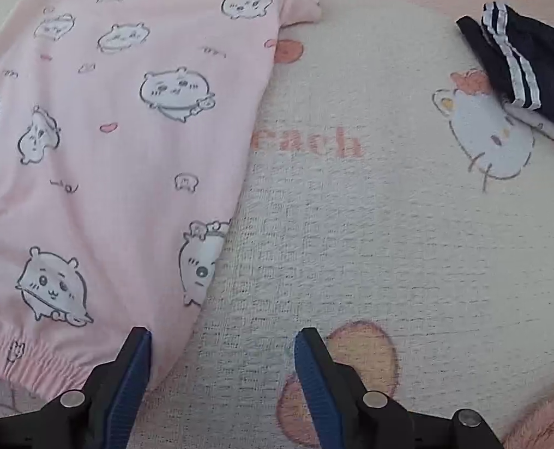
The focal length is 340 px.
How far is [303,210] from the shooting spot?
0.495 ft

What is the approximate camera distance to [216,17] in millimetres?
206

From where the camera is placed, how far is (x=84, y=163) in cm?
14.9

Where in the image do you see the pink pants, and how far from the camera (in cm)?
(93,157), 15.1 cm

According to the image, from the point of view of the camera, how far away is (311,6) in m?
0.222

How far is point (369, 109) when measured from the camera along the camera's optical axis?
0.181 m

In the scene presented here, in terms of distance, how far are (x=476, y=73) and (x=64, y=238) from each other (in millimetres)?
305

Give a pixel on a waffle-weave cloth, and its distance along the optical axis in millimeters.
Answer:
(387, 249), 147 millimeters

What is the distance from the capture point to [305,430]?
0.376 feet

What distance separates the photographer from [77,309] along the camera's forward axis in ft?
0.383

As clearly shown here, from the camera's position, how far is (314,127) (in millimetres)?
171

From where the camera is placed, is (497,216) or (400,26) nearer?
(497,216)

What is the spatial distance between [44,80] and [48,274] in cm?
14.3

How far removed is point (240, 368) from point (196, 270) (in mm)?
44

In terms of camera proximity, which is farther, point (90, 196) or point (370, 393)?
point (90, 196)

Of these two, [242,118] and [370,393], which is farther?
[242,118]

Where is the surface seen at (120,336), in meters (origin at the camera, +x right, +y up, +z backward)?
(-0.061, -0.044, -0.116)

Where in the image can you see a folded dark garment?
(551, 80)

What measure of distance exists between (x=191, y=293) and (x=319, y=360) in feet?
0.204

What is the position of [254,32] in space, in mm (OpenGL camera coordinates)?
(-10, 130, -200)
